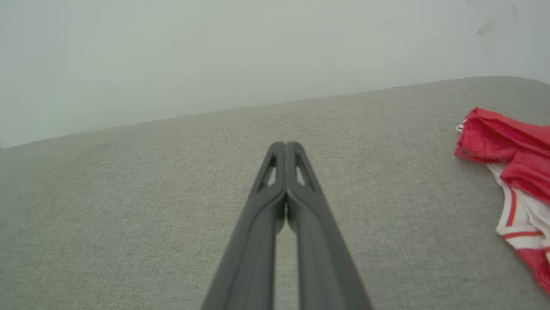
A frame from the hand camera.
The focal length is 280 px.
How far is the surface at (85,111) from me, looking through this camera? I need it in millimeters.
758 mm.
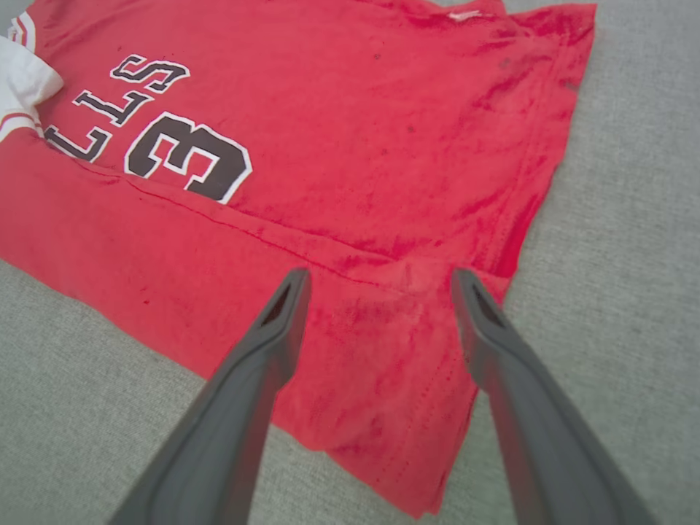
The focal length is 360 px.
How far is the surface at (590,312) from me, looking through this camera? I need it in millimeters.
137 mm.
